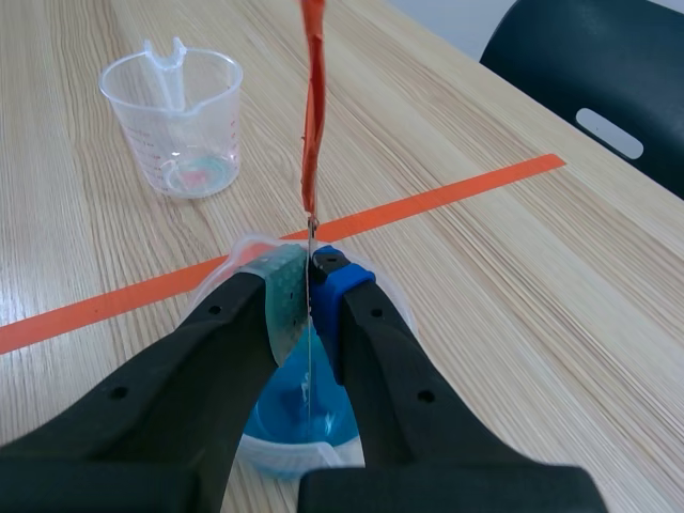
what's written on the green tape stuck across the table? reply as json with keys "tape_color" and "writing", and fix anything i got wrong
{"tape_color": "orange, not green", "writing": null}
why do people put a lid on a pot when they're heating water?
it traps the heat so the water boils faster.
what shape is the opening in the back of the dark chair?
it's a long slot with rounded ends.
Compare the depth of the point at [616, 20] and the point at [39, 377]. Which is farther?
The point at [616, 20].
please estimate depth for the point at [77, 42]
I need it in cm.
48.8 centimeters.
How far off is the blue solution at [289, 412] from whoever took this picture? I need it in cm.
22.2 centimeters.
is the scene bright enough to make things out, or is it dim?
bright and evenly lit
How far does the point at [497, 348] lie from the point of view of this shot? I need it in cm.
26.3 centimeters.
